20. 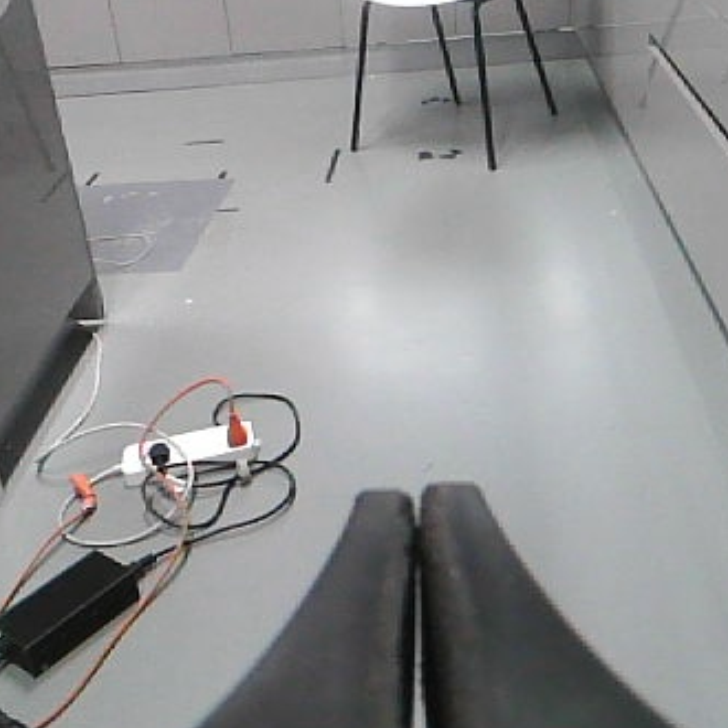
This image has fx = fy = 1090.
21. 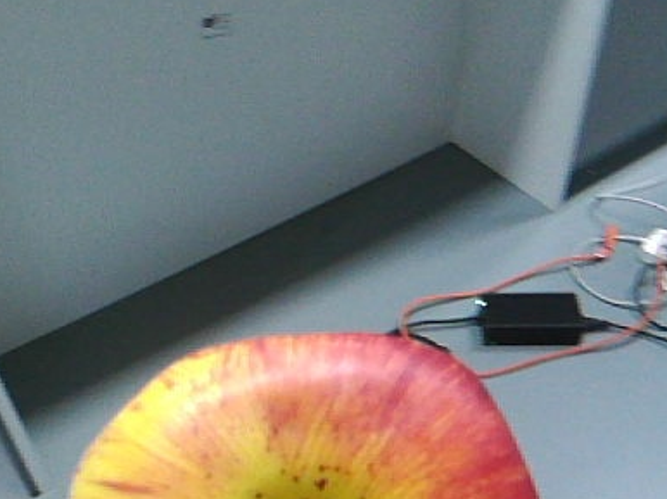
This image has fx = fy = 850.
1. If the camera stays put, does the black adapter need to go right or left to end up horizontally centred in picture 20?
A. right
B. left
A.
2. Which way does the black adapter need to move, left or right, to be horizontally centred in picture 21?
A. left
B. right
A.
